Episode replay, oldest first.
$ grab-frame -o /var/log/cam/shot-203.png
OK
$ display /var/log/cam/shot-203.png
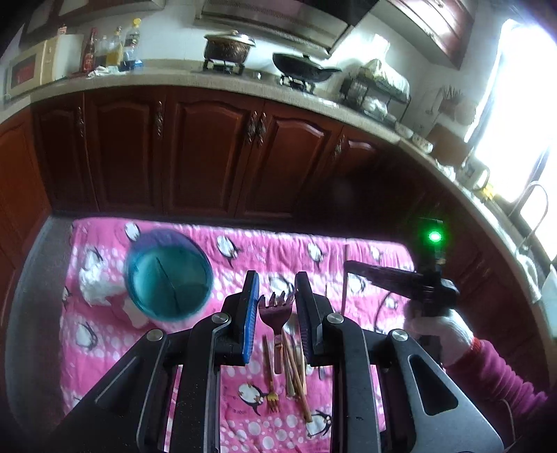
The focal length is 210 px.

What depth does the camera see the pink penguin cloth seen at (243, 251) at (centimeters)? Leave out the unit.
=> 41.8
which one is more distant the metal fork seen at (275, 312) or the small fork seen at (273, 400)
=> small fork
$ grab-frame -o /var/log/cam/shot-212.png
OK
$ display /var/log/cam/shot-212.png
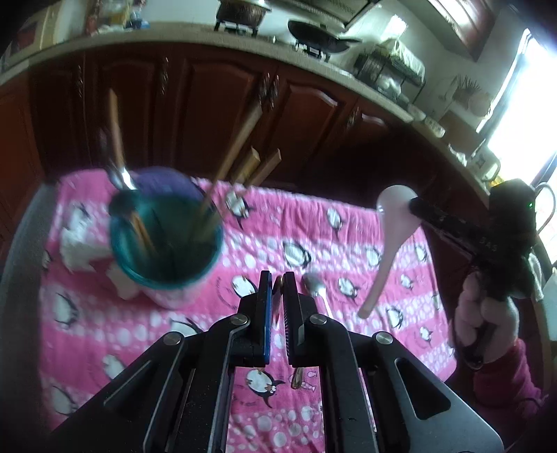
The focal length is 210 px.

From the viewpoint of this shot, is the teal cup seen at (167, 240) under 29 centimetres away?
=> Yes
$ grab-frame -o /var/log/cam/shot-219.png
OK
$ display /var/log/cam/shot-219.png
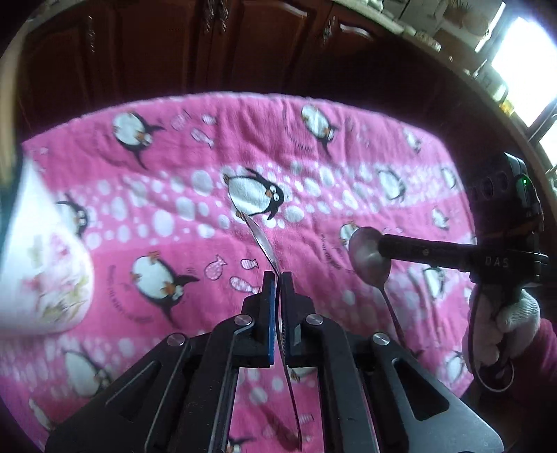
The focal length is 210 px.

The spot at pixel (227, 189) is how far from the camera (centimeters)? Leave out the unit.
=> 19.3
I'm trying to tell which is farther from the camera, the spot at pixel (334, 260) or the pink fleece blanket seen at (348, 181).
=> pink fleece blanket seen at (348, 181)
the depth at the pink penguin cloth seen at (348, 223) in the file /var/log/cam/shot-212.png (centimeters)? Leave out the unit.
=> 43.2
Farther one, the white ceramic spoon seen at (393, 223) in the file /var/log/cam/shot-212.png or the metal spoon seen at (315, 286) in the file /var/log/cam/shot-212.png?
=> metal spoon
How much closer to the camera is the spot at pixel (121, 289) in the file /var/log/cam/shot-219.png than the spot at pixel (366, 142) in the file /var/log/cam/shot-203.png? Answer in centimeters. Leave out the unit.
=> 88.4
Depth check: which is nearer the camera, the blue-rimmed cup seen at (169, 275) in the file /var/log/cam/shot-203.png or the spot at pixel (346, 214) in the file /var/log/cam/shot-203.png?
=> blue-rimmed cup seen at (169, 275) in the file /var/log/cam/shot-203.png
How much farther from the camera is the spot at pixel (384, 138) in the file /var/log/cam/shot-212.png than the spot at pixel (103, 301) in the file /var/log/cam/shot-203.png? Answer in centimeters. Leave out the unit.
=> 75.9
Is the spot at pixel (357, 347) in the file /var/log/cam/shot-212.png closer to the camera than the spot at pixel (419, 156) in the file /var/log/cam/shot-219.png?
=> Yes
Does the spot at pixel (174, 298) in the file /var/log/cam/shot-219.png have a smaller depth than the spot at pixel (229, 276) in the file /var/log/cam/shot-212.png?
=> Yes
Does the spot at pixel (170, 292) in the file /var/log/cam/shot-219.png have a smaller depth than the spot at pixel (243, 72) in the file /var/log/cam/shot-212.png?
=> Yes
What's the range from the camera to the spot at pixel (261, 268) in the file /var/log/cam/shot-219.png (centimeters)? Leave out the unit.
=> 17.3
